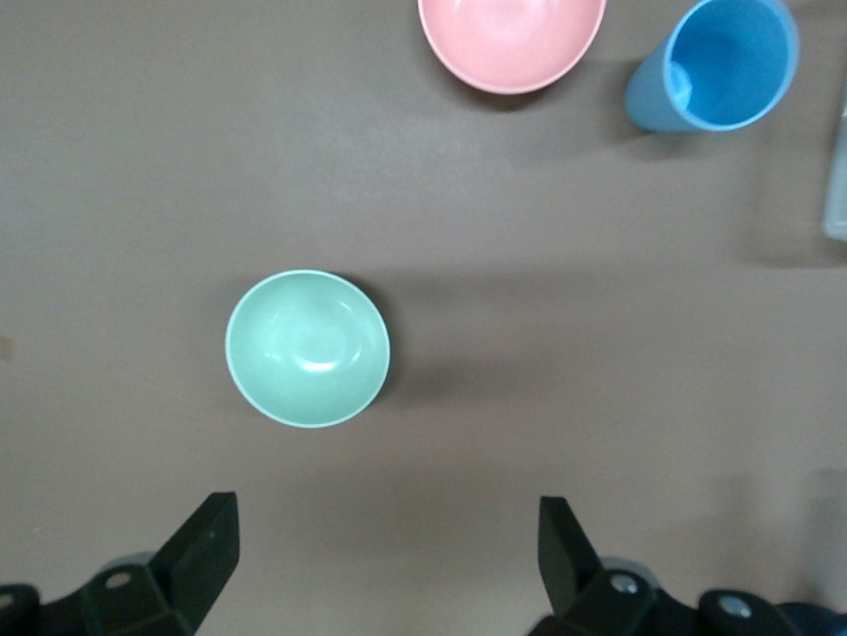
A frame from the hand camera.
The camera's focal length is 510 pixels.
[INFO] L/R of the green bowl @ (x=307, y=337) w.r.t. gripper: Left
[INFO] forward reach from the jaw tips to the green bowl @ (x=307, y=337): 30.7 centimetres
